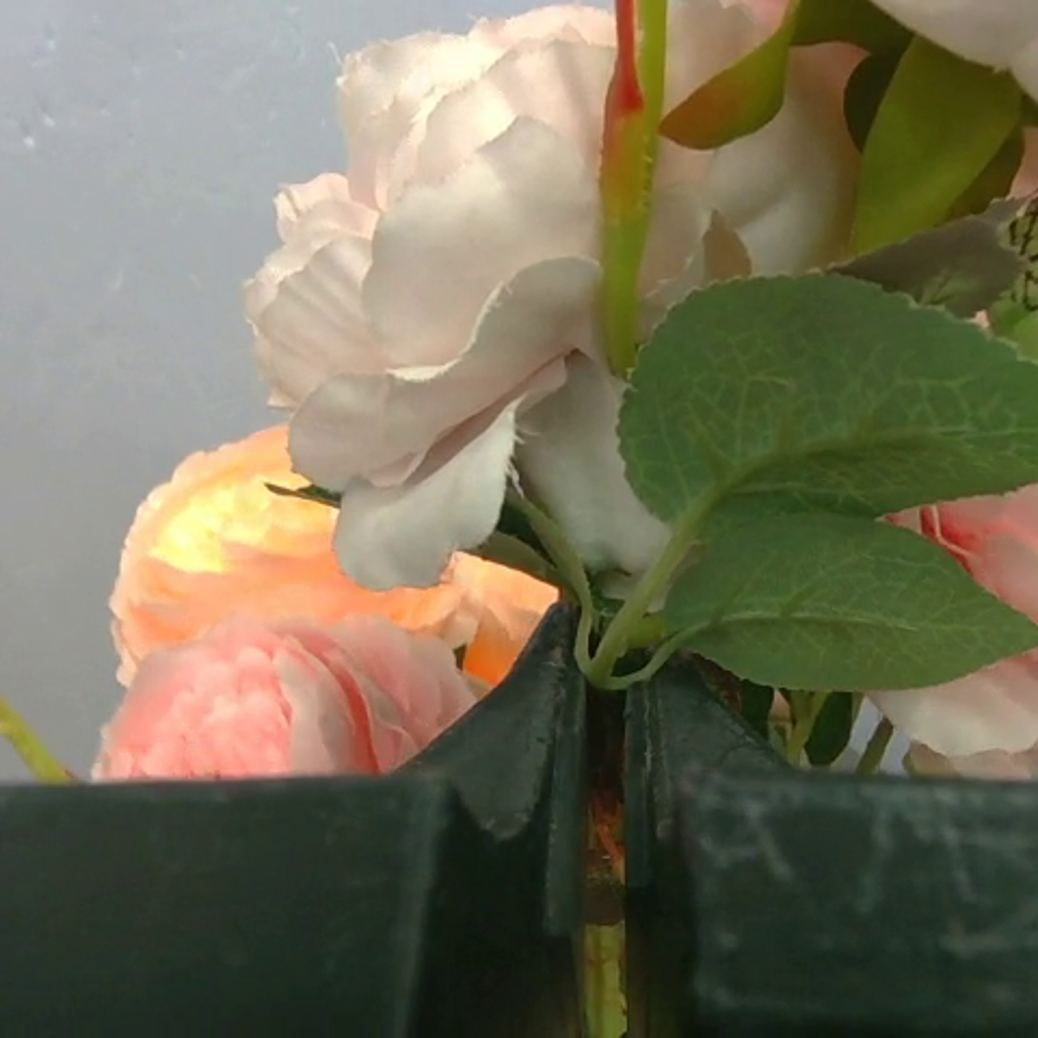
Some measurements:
**If the leaf located at [824, 604] were shoved sideways into the peach blossom located at [225, 552], which side of the leaf located at [824, 604] would take the hit, right or left, as the camera sees it?**
Left

**Which way, leftward or rightward in the camera's view, must the peach blossom located at [225, 552] be slid to knock into the leaf located at [824, 604]?**
Rightward

